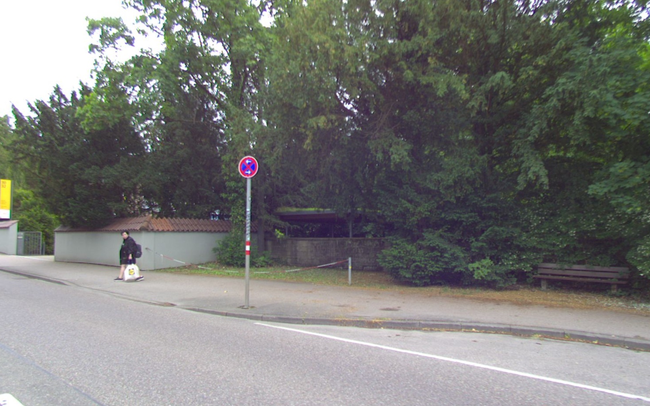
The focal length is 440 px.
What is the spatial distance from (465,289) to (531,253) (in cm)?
203

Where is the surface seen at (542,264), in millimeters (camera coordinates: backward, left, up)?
(-11522, -5736, -1591)

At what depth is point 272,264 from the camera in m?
19.2

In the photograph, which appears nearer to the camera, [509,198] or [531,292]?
[531,292]

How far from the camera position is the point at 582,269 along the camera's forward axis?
11.5 m

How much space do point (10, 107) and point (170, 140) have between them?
6761 millimetres

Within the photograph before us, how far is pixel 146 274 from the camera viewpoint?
1513cm

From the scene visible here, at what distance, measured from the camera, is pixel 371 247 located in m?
17.1

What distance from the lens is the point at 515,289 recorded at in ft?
36.3

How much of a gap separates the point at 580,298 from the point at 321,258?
10.8m

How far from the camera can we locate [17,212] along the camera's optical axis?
104ft

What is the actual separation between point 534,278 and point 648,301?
12.7ft

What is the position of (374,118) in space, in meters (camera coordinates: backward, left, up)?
(-12.19, -1.39, 2.27)

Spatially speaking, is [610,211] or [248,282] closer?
[610,211]

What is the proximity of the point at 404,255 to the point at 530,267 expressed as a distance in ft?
10.5

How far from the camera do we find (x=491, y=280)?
11.3 m

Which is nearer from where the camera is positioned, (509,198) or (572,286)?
(572,286)

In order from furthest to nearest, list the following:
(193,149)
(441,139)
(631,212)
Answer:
(193,149) → (441,139) → (631,212)

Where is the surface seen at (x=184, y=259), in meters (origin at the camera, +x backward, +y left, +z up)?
(-17.71, 5.65, -2.22)

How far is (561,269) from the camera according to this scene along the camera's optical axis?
1115 cm

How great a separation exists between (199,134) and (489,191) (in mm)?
14799

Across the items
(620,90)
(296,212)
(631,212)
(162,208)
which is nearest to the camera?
(620,90)

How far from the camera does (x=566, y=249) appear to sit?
36.8ft
